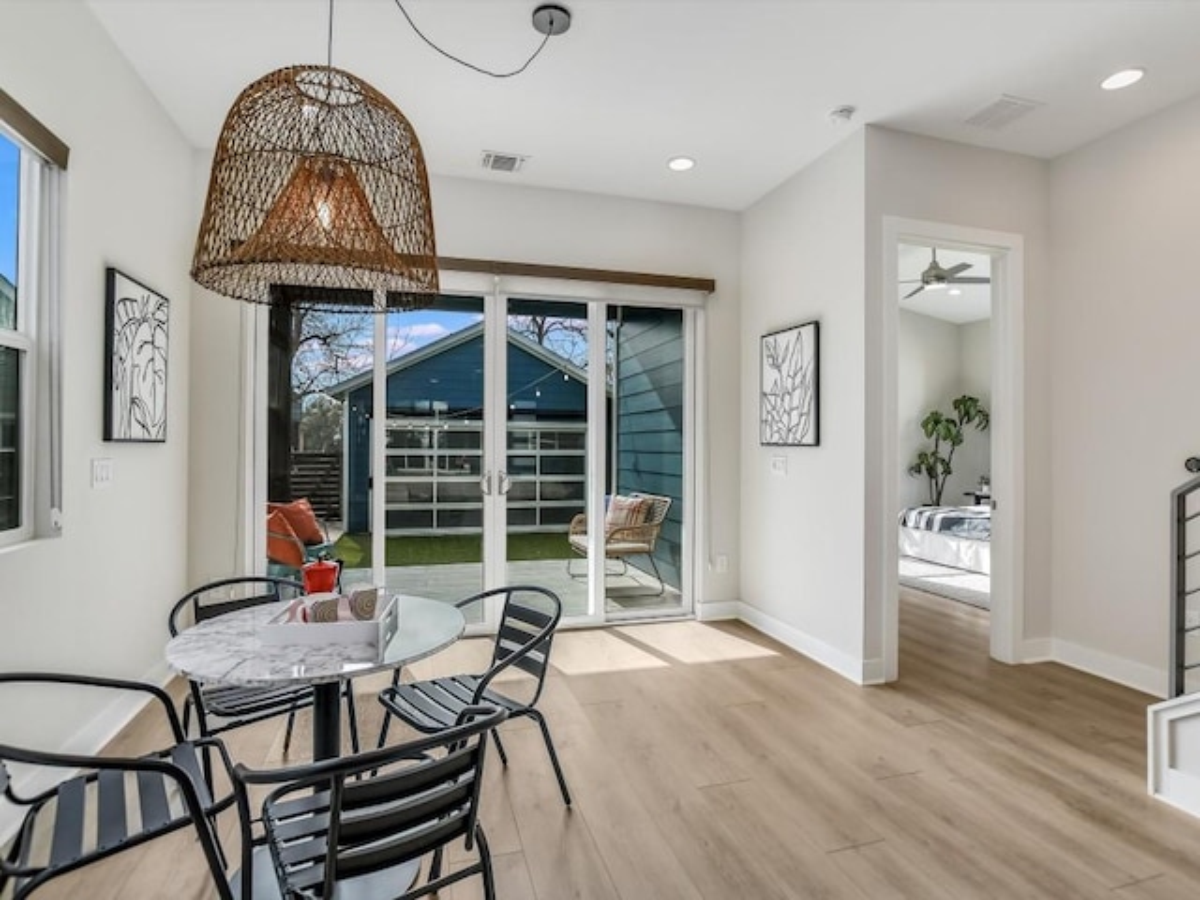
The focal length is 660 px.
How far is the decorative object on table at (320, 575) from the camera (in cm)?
218.4
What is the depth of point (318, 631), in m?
1.83
